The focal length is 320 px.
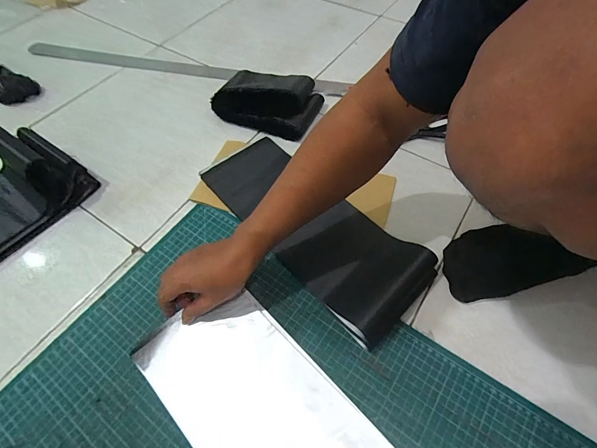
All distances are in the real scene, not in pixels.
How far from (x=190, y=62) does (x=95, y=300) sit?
543mm

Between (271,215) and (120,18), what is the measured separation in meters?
0.804

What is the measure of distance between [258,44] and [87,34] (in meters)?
0.412

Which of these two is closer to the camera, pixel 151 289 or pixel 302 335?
pixel 302 335

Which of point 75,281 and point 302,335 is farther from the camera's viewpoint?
point 75,281

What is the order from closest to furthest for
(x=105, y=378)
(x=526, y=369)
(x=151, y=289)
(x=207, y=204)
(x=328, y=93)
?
(x=526, y=369) → (x=105, y=378) → (x=151, y=289) → (x=207, y=204) → (x=328, y=93)

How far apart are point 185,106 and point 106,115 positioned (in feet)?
0.503

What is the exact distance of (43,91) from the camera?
70.5 centimetres

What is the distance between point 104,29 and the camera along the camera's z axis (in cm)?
80.8

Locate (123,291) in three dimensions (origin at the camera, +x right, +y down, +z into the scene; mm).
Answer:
(-242, 94, 475)

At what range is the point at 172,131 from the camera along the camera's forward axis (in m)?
0.630

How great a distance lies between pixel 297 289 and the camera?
1.489ft

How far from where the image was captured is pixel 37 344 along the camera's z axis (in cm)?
45.0

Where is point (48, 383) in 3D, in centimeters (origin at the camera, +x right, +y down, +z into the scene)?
(-29.8, 19.1, 42.2)

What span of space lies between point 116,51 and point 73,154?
1.051ft

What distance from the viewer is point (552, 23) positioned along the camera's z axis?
126 mm

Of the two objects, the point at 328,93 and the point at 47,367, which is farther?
the point at 328,93

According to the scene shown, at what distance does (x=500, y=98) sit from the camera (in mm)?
144

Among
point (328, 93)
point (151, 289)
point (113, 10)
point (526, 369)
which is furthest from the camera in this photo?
point (113, 10)

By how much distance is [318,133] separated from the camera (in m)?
0.340

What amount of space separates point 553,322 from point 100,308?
60.5 centimetres

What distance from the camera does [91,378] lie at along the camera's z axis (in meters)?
0.420

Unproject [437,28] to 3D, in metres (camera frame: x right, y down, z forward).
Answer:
(0.100, -0.141, 0.217)
